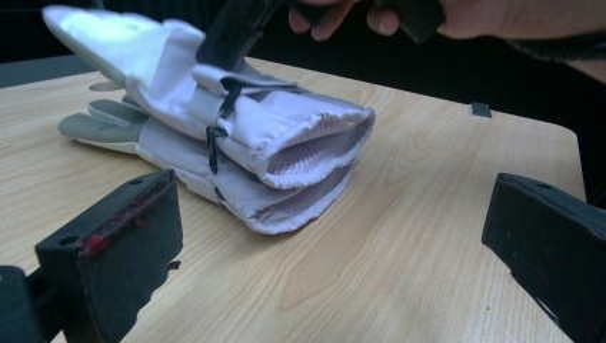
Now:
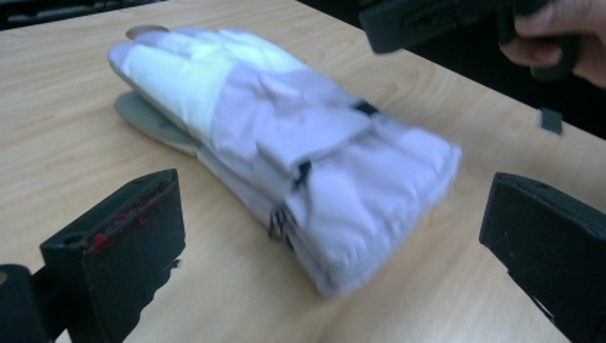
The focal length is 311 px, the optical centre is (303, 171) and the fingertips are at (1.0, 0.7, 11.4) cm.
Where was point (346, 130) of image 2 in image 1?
[273, 81]
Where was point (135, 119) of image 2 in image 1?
[76, 130]
